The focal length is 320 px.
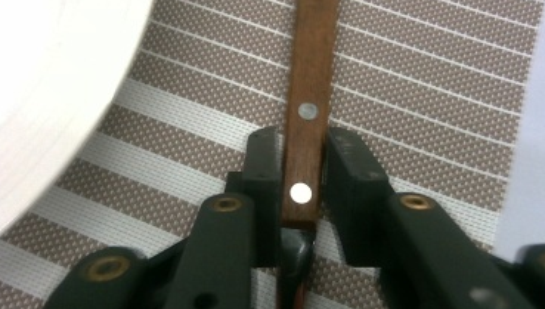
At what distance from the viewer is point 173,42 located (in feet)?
0.41

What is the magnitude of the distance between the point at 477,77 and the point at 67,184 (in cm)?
15.5

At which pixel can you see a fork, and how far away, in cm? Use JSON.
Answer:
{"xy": [306, 119], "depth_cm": 9.9}

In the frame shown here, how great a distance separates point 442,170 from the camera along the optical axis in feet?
0.37

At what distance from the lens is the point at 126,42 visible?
0.279ft

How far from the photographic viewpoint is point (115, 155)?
0.11 metres

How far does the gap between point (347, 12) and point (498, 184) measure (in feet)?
0.28

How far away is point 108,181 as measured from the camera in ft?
0.37

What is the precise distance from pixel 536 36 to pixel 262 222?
13.3cm

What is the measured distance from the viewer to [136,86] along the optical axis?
0.12m

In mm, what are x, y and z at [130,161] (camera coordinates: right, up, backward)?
(-50, -3, -114)

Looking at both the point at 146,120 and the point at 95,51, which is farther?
the point at 146,120

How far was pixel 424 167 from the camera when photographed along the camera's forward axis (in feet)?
0.37

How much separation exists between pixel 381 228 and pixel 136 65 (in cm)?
10.4

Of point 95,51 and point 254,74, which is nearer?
point 95,51

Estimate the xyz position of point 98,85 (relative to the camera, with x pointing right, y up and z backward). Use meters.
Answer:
(-0.045, 0.018, -0.083)

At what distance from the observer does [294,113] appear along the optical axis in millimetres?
99

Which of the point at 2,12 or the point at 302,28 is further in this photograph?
the point at 2,12
